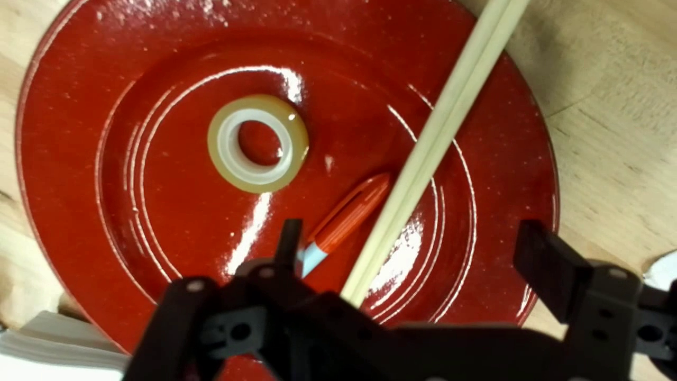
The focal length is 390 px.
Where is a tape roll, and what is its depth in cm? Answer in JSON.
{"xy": [293, 148], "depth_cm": 17.9}
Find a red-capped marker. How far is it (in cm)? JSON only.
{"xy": [351, 215], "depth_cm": 19.0}
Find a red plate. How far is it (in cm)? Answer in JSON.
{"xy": [69, 137], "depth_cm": 18.9}
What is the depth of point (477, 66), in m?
0.15
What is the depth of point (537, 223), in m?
0.15
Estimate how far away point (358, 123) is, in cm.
17.8
